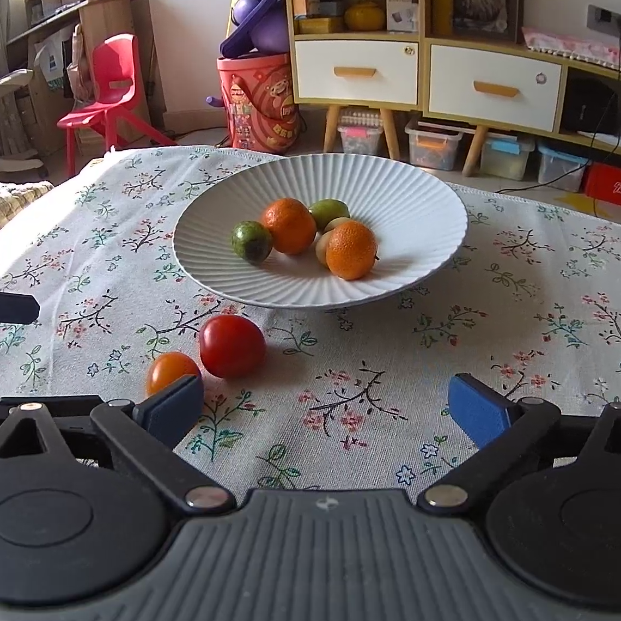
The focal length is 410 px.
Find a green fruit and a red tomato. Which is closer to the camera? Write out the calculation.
Green fruit: at (251, 239), depth ≈ 26.4 cm
Red tomato: at (230, 340), depth ≈ 21.1 cm
Compare the depths: 21.1 < 26.4
Closer to the camera: red tomato
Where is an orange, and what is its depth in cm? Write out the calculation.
Pixel: (288, 219)
Endpoints: (276, 201), (303, 251)
Span in the image = √((303 − 276)² + (251 − 201)²) = 57 px
Real span ≈ 4.1 cm
Depth = focal length × real span / span in the image = 410 × 4.1 / 57 = 29.5 cm
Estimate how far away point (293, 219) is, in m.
0.279
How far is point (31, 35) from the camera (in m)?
1.291
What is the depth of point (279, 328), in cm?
25.0
